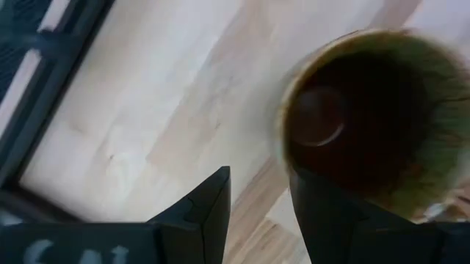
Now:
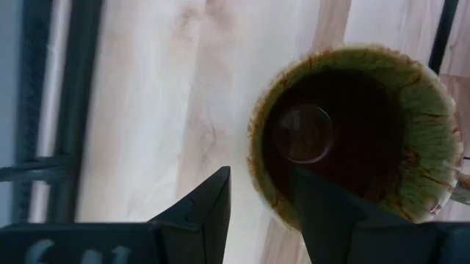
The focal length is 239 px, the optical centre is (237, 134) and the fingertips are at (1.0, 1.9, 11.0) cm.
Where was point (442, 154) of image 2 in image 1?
[450, 174]
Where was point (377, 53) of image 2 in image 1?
[445, 57]
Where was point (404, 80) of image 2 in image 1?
[452, 95]
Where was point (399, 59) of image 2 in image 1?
[460, 71]
